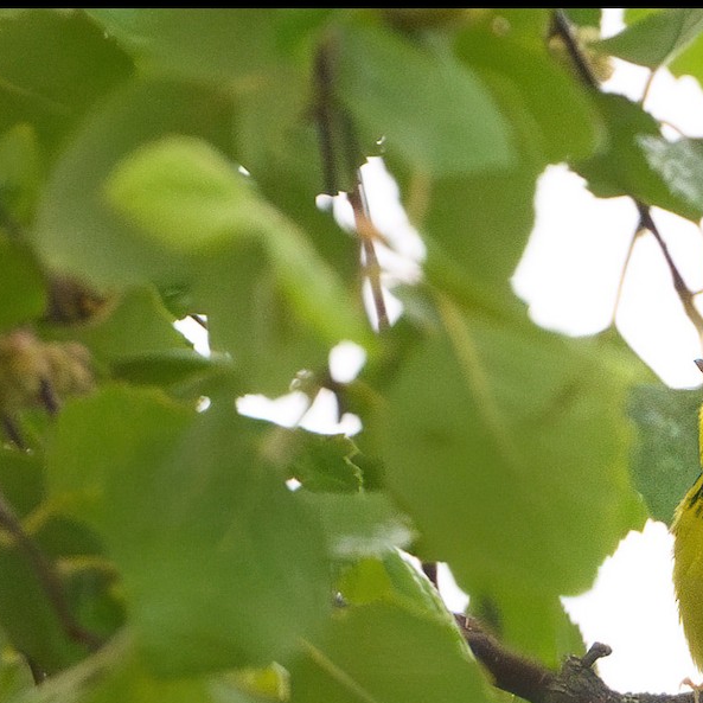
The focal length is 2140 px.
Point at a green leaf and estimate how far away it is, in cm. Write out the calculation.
Position in the image: (205, 536)
Edges: (85, 398), (288, 650)
Apparent size = sqrt((288 - 85)**2 + (650 - 398)**2) = 324 px
Actual size ~ 4.8 cm
Distance from the camera = focal length * actual size / apparent size = 2140 * 4.8 / 324 = 31.7 cm
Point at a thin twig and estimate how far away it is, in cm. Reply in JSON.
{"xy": [641, 206], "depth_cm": 36.5}
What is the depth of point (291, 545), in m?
0.326
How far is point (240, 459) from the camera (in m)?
0.322
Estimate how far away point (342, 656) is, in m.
0.348
